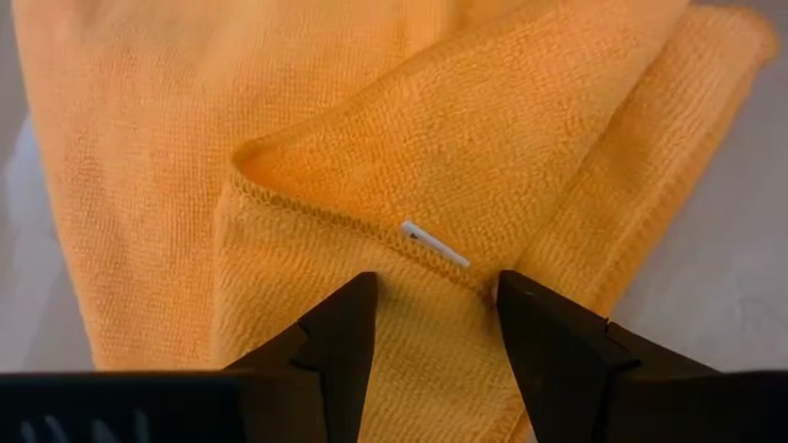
What left-right and up-down translation of the end effector aligns it with the small white tag at (435, 244), leaving depth alone? Right: 0.000m; up: 0.013m
the depth at the small white tag at (435, 244)? About 0.110m
